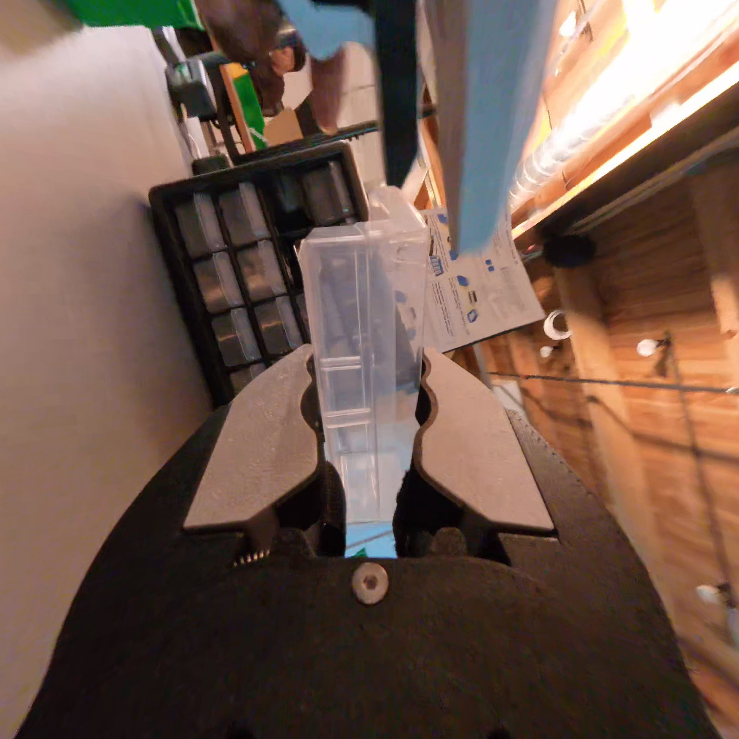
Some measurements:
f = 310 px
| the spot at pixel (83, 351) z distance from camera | 0.18 m. |
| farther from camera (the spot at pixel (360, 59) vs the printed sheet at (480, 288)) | The spot at pixel (360, 59). |
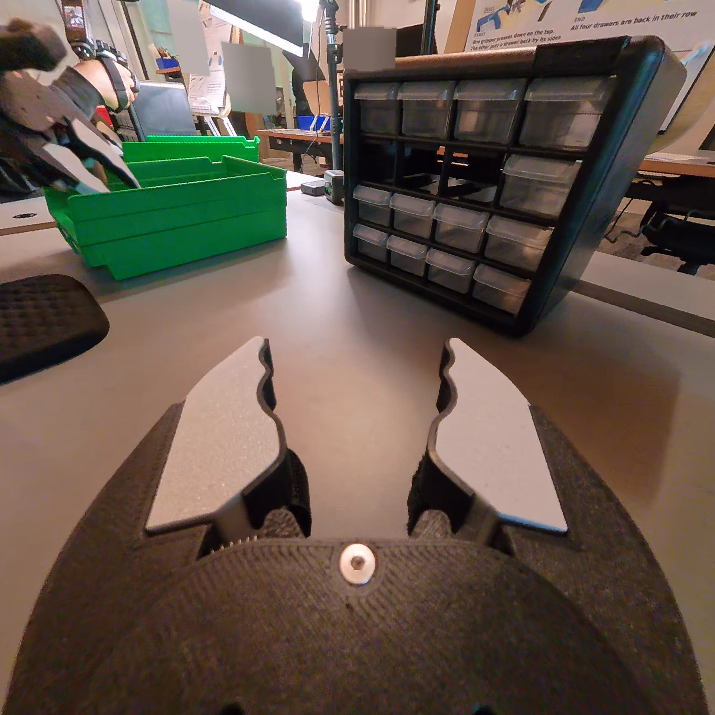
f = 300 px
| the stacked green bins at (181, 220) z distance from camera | 0.40 m. |
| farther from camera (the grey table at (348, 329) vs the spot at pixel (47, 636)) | The grey table at (348, 329). |
